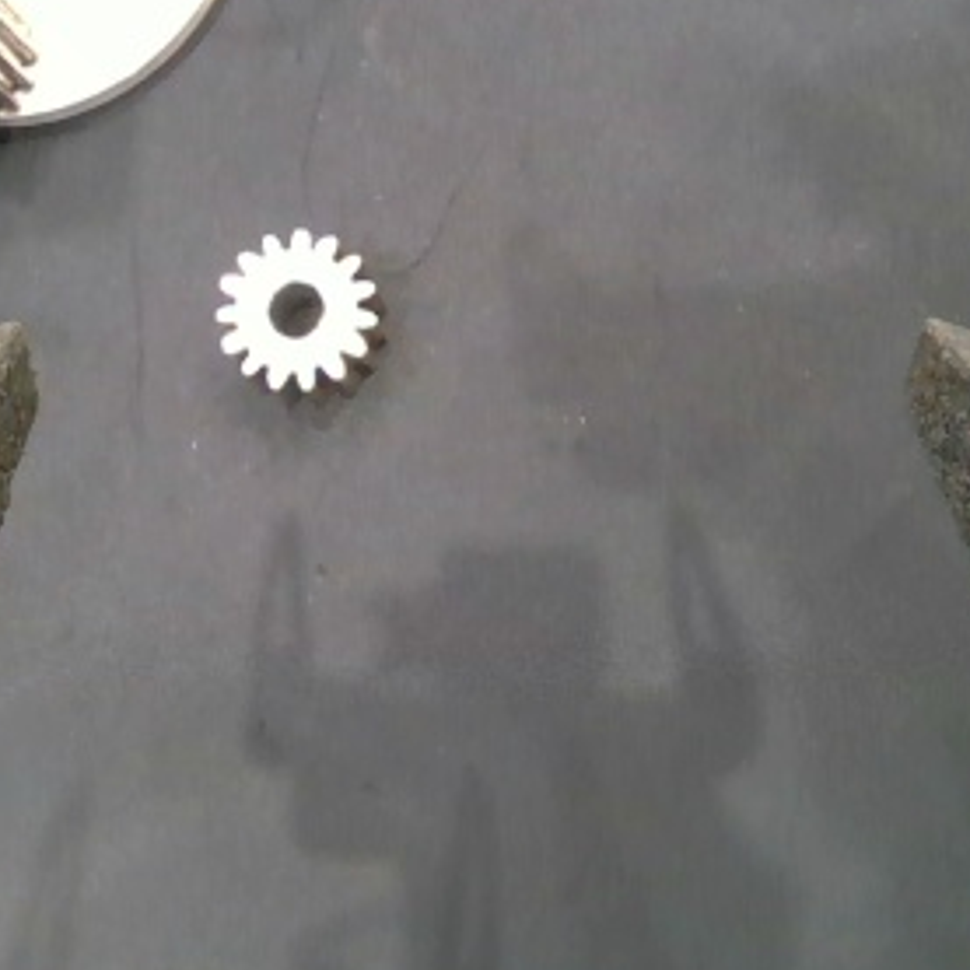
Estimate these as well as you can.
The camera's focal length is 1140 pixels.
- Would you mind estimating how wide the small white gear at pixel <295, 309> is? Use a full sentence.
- A grasp on the small white gear at pixel <295, 309> requires a jaw opening of about 40 mm.
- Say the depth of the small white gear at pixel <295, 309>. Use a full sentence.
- The small white gear at pixel <295, 309> sits 299 mm from the camera.
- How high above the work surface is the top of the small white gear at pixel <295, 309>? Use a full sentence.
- Measured up from the work surface, the highest point of the small white gear at pixel <295, 309> is at 26 mm.
